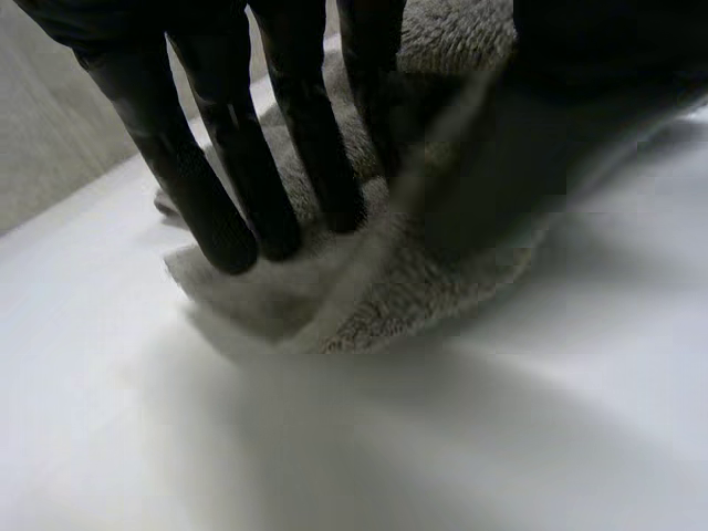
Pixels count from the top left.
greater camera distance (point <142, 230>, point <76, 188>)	point <76, 188>
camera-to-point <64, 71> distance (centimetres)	58.5
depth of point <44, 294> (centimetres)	39.4
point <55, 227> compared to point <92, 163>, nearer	point <55, 227>
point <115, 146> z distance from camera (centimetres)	64.5
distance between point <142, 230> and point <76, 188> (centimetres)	27.0
